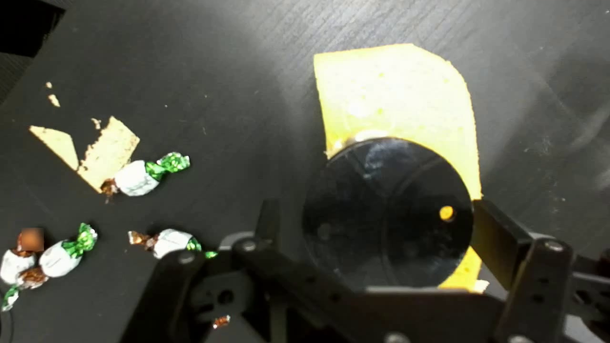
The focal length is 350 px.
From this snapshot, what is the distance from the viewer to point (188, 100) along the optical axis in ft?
0.748

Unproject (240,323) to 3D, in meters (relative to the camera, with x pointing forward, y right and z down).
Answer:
(0.249, -0.047, 0.107)

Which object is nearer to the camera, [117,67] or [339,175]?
[339,175]

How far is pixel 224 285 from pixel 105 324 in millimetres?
204

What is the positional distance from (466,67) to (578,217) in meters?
0.117

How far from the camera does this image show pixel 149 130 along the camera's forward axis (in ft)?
0.765

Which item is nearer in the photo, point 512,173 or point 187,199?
point 512,173

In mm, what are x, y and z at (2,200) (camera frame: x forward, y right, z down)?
(250, -218, 20)

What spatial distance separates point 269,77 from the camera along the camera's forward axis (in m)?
0.221

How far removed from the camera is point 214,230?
0.788 ft

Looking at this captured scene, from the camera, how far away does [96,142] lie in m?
0.238

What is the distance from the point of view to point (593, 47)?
203mm

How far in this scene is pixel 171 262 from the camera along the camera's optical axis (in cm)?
10.4

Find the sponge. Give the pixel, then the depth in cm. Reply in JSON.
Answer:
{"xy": [394, 95], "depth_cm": 16.9}

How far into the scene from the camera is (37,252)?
250 mm

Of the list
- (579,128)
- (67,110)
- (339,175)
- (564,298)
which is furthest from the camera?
(67,110)

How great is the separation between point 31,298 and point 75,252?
0.200ft

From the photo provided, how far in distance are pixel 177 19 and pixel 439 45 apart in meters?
0.163
